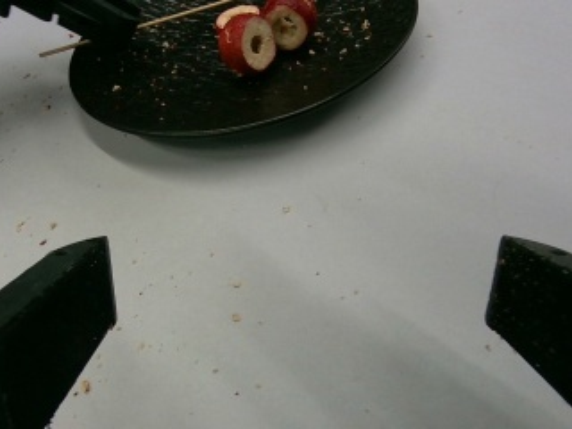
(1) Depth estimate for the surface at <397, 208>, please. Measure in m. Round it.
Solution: The depth is 0.16 metres.
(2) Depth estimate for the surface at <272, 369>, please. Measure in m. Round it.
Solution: The depth is 0.13 metres.
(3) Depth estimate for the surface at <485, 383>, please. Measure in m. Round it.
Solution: The depth is 0.12 metres.
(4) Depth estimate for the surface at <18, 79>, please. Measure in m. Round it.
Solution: The depth is 0.27 metres.
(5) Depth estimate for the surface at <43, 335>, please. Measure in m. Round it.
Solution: The depth is 0.06 metres.
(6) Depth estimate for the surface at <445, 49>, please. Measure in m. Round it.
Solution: The depth is 0.22 metres.
